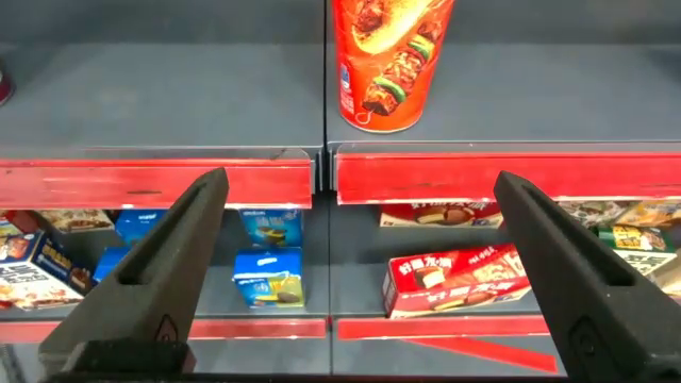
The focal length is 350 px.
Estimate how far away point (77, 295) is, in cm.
52.4
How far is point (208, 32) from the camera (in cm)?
36.8
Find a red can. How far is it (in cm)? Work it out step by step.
Position in the image: (388, 59)
Edge pixels: (337, 66), (434, 66)
Apparent size = 434 - 337 = 97 px
Real size ≈ 6.4 cm
Depth = focal length * real size / apparent size = 350 * 6.4 / 97 = 23.1 cm
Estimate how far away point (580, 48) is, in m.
0.32
